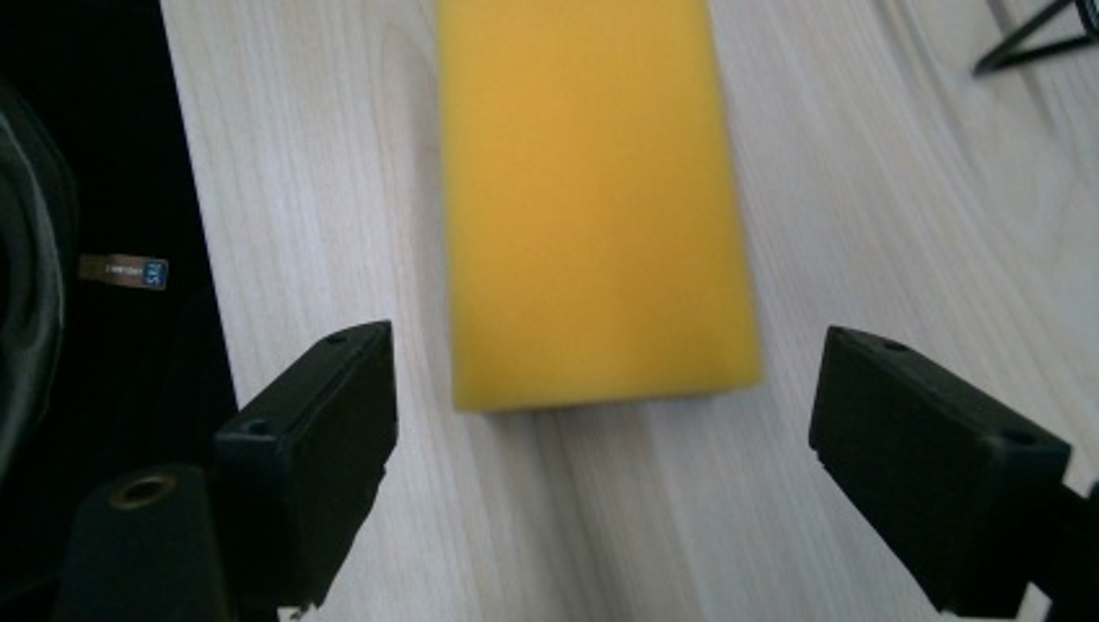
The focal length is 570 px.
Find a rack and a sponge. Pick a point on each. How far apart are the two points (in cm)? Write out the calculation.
Rack: at (1035, 40), depth ≈ 17.5 cm
Sponge: at (589, 195), depth ≈ 13.3 cm
Offset across the image ≈ 15.4 cm
Depth offset = 17.5 - 13.3 = 4.2 cm
Total distance = √(offset across the image² + depth offset²) = √(15.4² + 4.2²) = 16.0 cm
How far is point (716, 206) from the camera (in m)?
0.136
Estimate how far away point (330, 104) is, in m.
0.173
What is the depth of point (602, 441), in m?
0.156
